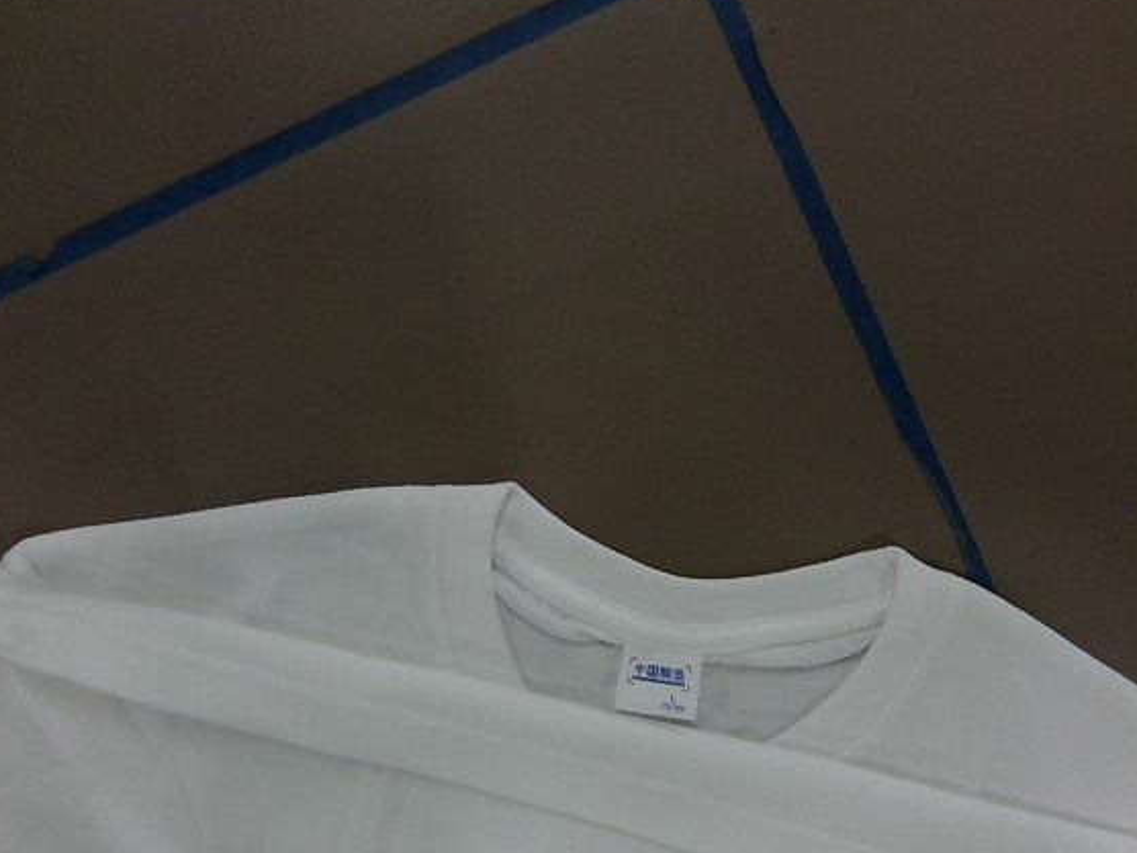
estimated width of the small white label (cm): 3
